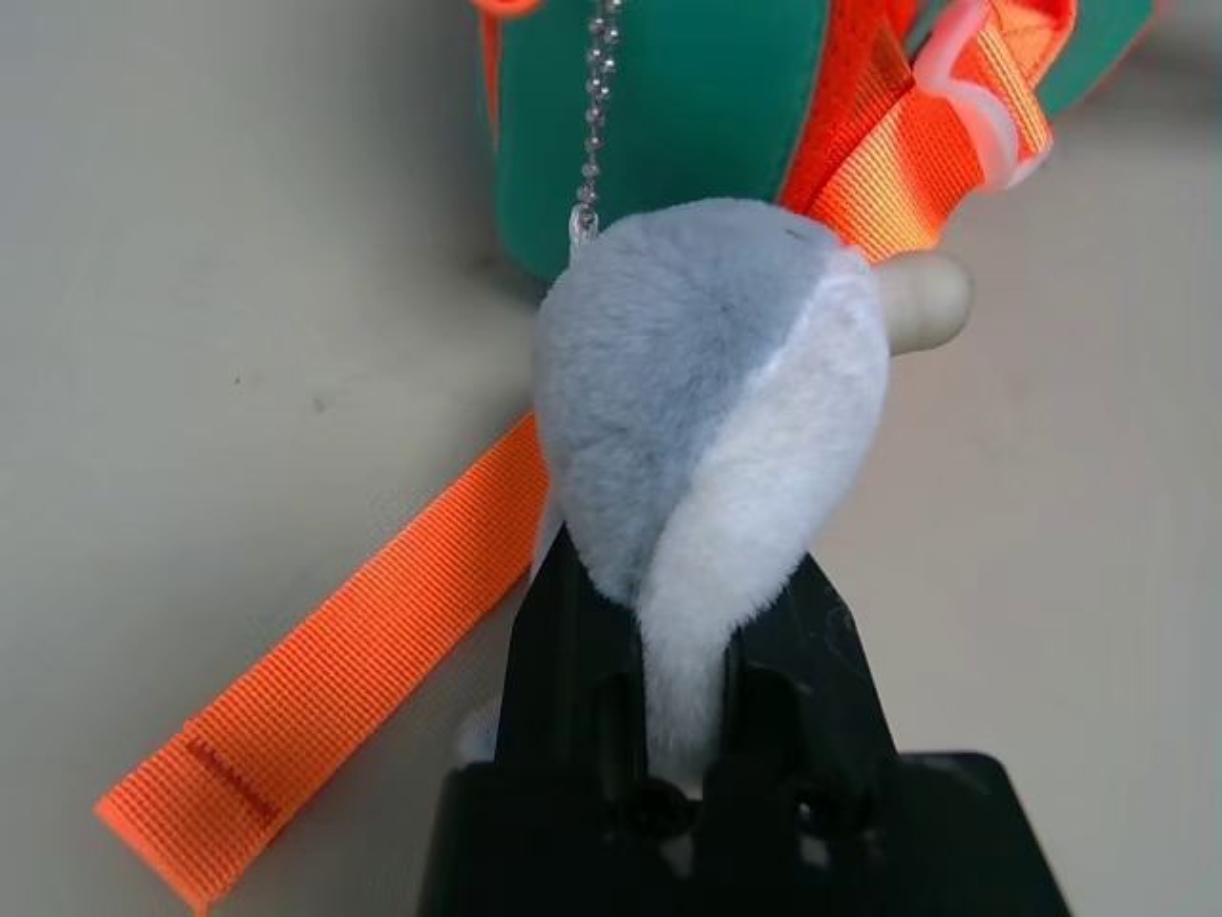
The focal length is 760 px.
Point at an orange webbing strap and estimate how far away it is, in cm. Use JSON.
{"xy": [205, 803], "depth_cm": 11.8}
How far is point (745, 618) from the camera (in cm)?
8.5
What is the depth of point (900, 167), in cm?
13.5
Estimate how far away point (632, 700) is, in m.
0.080
